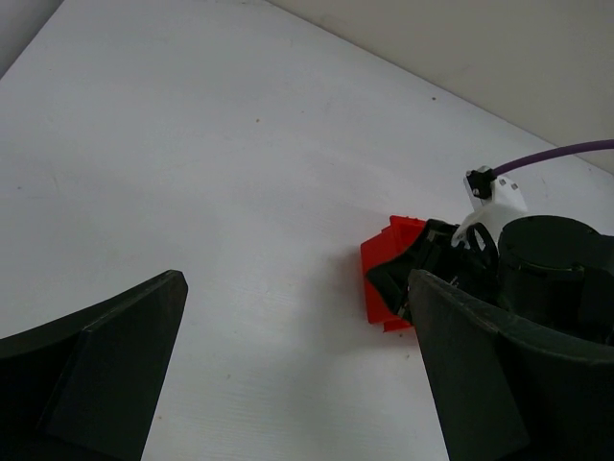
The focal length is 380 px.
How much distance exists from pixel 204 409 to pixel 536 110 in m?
0.767

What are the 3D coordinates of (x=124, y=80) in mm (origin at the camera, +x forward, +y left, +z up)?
(462, 230, 193)

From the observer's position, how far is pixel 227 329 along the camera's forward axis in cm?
39.6

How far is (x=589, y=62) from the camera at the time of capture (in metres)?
0.620

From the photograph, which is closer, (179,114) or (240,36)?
(179,114)

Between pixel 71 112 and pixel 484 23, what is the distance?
1.995ft

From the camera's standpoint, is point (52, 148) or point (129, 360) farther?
point (52, 148)

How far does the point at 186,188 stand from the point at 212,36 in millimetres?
259

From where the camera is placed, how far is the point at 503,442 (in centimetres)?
8.0

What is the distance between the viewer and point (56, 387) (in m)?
0.076

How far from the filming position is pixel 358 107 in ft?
1.970

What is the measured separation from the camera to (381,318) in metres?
0.436

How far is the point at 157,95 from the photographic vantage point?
0.472 meters

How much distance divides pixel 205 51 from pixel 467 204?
463 mm

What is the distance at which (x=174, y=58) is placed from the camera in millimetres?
503

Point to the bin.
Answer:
[375,257]

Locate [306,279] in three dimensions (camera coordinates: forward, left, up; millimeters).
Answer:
(452, 4, -53)

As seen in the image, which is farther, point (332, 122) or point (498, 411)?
point (332, 122)
